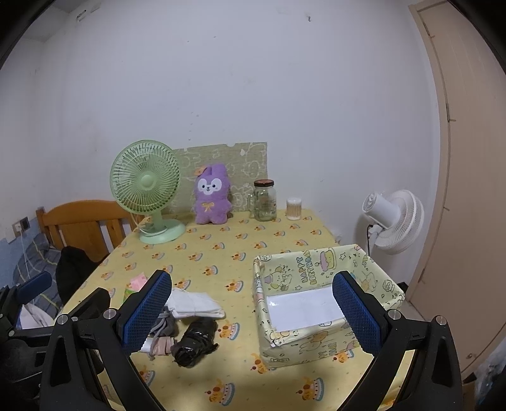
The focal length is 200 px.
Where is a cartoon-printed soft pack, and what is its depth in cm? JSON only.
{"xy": [211, 207], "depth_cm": 67.4}
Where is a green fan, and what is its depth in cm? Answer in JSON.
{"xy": [145, 171], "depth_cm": 45.8}
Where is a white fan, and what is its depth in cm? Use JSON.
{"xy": [398, 213], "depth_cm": 62.9}
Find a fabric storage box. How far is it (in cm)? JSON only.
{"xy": [320, 330], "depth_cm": 17.0}
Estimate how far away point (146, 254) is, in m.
0.51
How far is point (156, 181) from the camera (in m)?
0.48
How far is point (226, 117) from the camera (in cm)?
67.0
